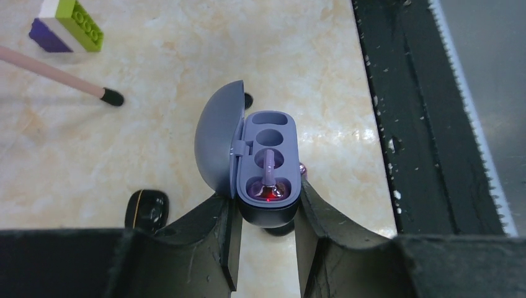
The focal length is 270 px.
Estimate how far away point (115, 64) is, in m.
0.373
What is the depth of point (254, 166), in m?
0.114
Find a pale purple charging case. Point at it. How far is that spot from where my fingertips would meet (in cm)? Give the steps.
Where the fingertips would meet: at (267, 183), depth ≈ 14.9 cm
Pale purple charging case: at (234, 139), depth ≈ 10.9 cm
Forward = object depth - fingertip depth = 10.9 - 14.9 = -4.0 cm
Right of the fingertips ≈ -1.3 cm
Down from the fingertips ≈ -2.3 cm
Straight-line distance = sqrt(forward^2 + right^2 + down^2) = sqrt((-4.0)^2 + (-1.3)^2 + (-2.3)^2) = 4.8 cm
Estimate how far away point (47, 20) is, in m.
0.325
